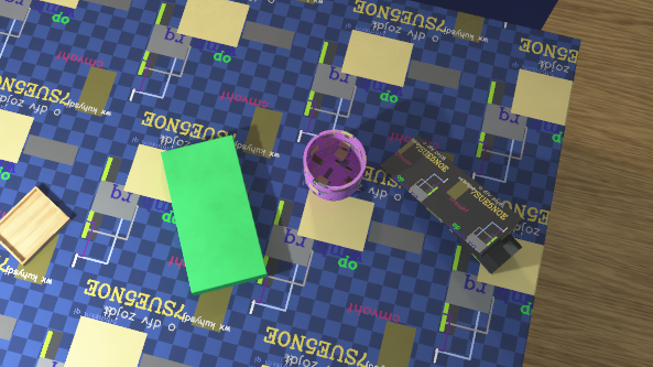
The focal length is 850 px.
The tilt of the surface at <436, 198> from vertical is 67 deg.
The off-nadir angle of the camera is 17 deg.
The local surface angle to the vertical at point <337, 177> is 90 deg.
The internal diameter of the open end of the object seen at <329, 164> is 7.3 centimetres.
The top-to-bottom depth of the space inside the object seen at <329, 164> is 5.8 centimetres.
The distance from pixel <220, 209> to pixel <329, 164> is 16.1 centimetres.
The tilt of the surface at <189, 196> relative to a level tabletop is 0 deg.
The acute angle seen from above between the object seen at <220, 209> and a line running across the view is 75 deg.
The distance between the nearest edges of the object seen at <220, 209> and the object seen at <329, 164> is 8.0 centimetres.
